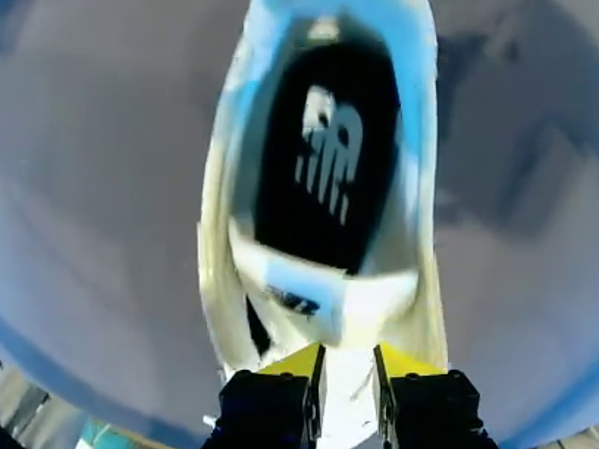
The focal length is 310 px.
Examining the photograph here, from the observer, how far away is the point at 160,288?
8.45 inches

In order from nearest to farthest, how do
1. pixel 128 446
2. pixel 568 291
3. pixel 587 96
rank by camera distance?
pixel 587 96
pixel 568 291
pixel 128 446

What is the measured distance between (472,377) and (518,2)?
0.32 metres

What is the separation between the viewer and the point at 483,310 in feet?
0.66

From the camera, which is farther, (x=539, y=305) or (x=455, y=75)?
(x=539, y=305)

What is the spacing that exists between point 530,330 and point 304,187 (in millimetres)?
240

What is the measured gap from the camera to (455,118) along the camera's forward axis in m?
0.16

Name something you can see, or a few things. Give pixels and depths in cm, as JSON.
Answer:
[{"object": "insole", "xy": [328, 157], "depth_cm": 13.7}]

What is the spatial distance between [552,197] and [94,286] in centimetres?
37.3

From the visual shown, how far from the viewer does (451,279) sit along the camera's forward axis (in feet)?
0.64

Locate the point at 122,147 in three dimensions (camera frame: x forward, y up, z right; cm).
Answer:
(18.2, 5.2, -12.3)

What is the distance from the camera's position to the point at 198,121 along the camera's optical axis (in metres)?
0.17

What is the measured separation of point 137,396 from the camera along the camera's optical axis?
0.875ft

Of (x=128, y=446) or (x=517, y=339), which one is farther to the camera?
(x=128, y=446)

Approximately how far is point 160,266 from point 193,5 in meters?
0.18

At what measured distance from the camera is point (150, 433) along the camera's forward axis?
0.29 meters

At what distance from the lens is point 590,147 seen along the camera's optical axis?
151 mm

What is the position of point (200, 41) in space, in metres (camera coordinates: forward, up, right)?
(0.158, 0.109, -0.064)
